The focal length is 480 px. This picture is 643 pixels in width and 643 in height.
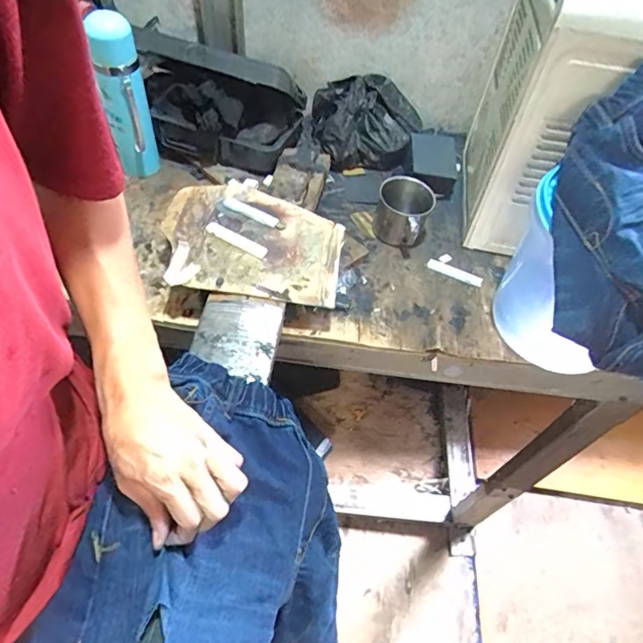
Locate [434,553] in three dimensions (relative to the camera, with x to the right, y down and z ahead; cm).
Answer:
(29.9, 61.5, 127.3)

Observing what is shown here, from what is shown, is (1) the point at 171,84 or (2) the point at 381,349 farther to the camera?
(1) the point at 171,84

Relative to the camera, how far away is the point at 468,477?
1.35 meters

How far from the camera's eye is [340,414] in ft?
4.78

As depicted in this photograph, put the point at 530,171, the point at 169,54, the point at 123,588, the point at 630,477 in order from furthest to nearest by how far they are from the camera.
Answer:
the point at 630,477 → the point at 169,54 → the point at 530,171 → the point at 123,588

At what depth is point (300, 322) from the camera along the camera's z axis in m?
0.64

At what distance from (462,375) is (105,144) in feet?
1.75

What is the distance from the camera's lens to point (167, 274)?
599mm

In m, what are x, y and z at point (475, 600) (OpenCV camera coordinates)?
(0.394, 0.716, 1.232)

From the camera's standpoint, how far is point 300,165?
0.77 meters

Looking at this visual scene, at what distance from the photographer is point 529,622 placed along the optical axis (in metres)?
1.22

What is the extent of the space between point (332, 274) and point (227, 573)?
36.7 cm

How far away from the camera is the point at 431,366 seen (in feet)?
2.20

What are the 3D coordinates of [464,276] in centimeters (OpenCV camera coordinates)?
(21.4, -6.7, 71.5)

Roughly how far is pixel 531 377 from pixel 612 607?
1.02 m

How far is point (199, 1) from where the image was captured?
2.894 ft

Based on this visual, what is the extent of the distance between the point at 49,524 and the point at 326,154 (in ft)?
2.10

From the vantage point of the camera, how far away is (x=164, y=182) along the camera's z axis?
78.0 cm

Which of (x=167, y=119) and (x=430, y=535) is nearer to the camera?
(x=167, y=119)

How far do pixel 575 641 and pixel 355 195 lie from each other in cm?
123.5

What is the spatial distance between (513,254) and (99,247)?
595 millimetres

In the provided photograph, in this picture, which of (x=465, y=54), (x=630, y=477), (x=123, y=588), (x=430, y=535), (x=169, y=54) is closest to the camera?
(x=123, y=588)

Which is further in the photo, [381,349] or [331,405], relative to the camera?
[331,405]
